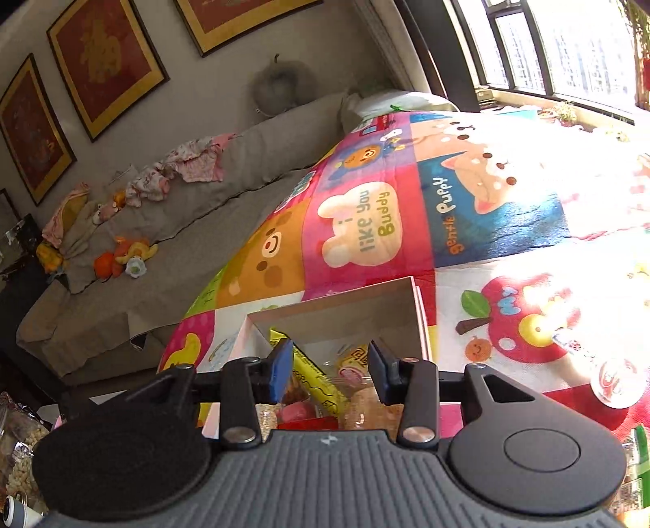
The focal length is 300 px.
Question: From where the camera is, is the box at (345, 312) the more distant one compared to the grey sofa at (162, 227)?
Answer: no

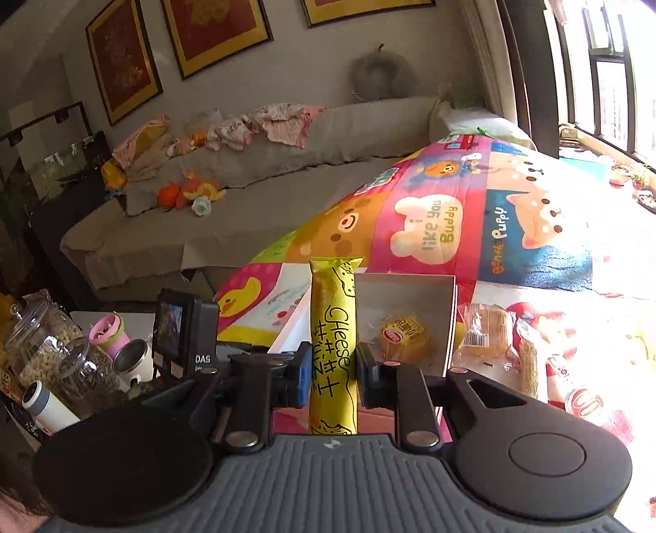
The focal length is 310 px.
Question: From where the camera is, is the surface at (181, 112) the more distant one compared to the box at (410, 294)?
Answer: yes

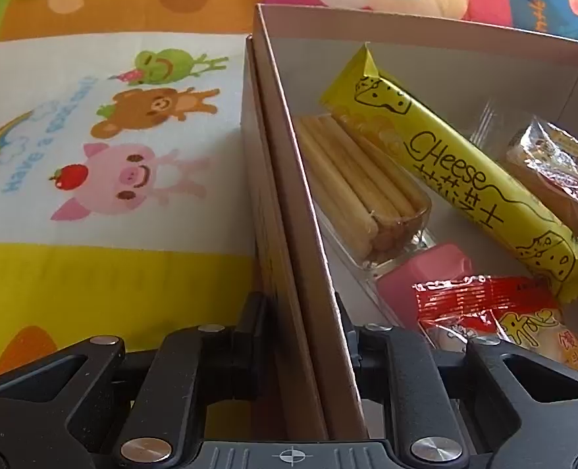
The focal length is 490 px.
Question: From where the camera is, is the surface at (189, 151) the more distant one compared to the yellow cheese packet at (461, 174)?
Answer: yes

